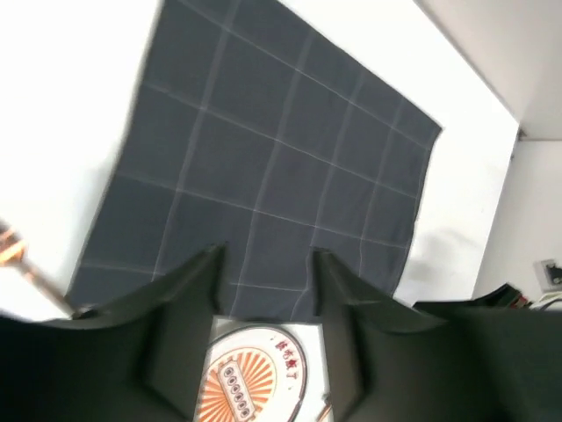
### quick q: the point at (183, 154) farther from cam than the point at (300, 162)?
1. No
2. Yes
1

### depth of the point at (104, 277)
1. 491 millimetres
2. 317 millimetres
2

### Depth estimate for the plate at (250, 374), please.
1. 439 millimetres
2. 965 millimetres
1

### Find the distance between the point at (262, 265) and the camera.
1. 109 millimetres
2. 417 millimetres
3. 213 millimetres
2

### I'd like the distance from the camera to the point at (116, 396).
1. 64 millimetres
2. 134 millimetres
1

### Depth of the point at (347, 78) from the viewer?
1. 118 millimetres
2. 60 millimetres
3. 233 millimetres
4. 458 millimetres
4

### Give the depth of the point at (8, 269) relative to the camera.
1. 283 millimetres
2. 150 millimetres
1

